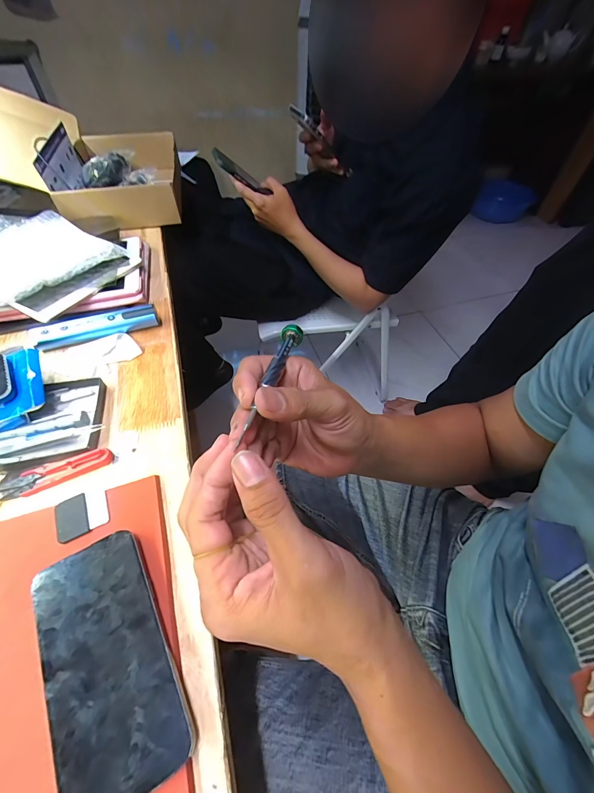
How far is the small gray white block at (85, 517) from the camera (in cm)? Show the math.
Opposite edges: (55, 527), (107, 502)
Real size across the line of sight ≈ 5.2 cm
Apparent size = √((107 - 55)² + (527 - 502)²) = 58 px
Focal length ≈ 320 px
Distance = focal length × real size / apparent size = 320 × 5.2 / 58 = 28.7 cm
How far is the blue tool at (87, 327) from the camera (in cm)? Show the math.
Opposite edges: (32, 341), (157, 314)
Real size across the line of sight ≈ 17.2 cm
Apparent size = √((157 - 32)² + (341 - 314)²) = 128 px
Distance = focal length × real size / apparent size = 320 × 17.2 / 128 = 43.0 cm
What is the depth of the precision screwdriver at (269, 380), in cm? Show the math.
Opposite edges: (297, 325), (235, 450)
Real size across the line of sight ≈ 9.2 cm
Apparent size = √((297 - 235)² + (450 - 325)²) = 140 px
Distance = focal length × real size / apparent size = 320 × 9.2 / 140 = 21.0 cm
